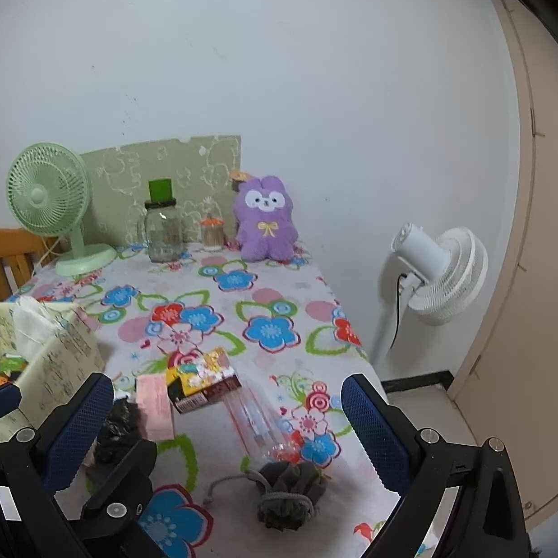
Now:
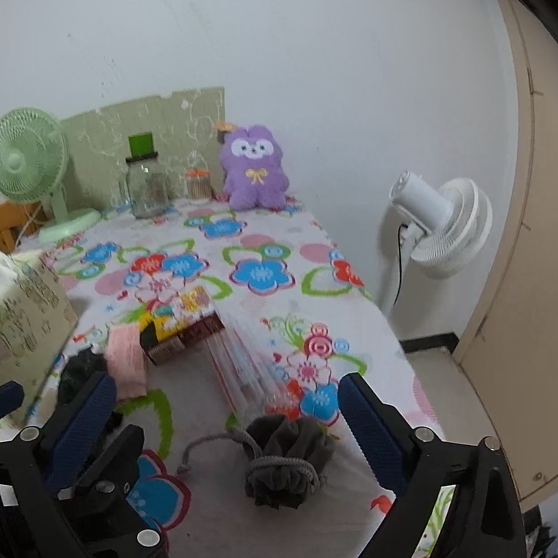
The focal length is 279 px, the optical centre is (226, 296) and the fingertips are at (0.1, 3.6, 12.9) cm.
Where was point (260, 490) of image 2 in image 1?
[270, 516]
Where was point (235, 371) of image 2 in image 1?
[249, 424]
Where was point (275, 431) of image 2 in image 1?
[281, 474]
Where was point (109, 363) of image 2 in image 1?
[140, 410]
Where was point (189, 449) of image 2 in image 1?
[213, 486]
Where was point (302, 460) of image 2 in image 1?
[302, 495]
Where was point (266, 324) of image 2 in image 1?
[275, 381]
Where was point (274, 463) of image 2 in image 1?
[281, 497]
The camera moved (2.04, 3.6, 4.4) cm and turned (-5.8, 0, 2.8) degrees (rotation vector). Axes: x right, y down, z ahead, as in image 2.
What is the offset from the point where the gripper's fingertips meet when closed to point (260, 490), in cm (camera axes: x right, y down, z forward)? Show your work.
Match in image 1: (270, 516)
Lens distortion: too large to triangulate
Estimated depth ~ 12.0 cm
Right of the camera ~ 1.8 cm
Down from the camera ~ 10.2 cm
From the fingertips = (right, down, depth) - fingertips = (1.8, 10.2, 12.0) - (0.1, 3.6, 12.9) = (1.7, 6.6, -0.9) cm
If I closed now, would that point be between the fingertips? no
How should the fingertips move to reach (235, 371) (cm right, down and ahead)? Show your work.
Match in image 1: (249, 424)
Lens distortion: too large to triangulate
Estimated depth ~ 21.7 cm
Right of the camera ~ 0.7 cm
Down from the camera ~ 6.0 cm
From the fingertips = (right, down, depth) - fingertips = (0.7, 6.0, 21.7) - (0.1, 3.6, 12.9) = (0.6, 2.4, 8.8) cm
If I closed now, would that point be between the fingertips? no
